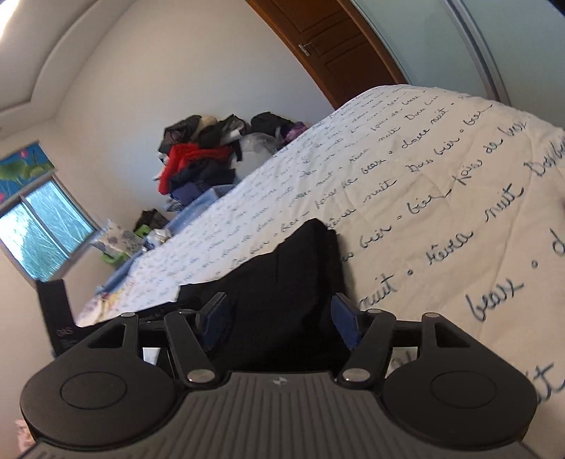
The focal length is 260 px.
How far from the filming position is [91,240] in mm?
2178

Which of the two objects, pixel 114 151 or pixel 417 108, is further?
pixel 114 151

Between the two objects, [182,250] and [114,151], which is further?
[114,151]

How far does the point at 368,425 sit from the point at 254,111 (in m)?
2.567

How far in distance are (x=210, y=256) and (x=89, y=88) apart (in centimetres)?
302.4

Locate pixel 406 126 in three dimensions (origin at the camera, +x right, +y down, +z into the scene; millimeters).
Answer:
(188, -170, 342)

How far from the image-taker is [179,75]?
2.051 meters

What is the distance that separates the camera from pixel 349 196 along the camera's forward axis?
326 mm

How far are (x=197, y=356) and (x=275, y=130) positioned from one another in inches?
89.64

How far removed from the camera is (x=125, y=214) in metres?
2.772

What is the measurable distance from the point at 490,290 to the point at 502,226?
53 mm

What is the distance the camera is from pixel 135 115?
223.2 cm

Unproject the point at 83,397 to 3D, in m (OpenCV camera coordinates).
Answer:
(-0.045, 0.036, 0.039)

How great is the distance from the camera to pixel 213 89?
2.152 m

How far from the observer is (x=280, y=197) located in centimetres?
49.3

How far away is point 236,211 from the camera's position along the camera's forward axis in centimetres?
62.9

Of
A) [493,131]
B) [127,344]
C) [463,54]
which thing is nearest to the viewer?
[127,344]
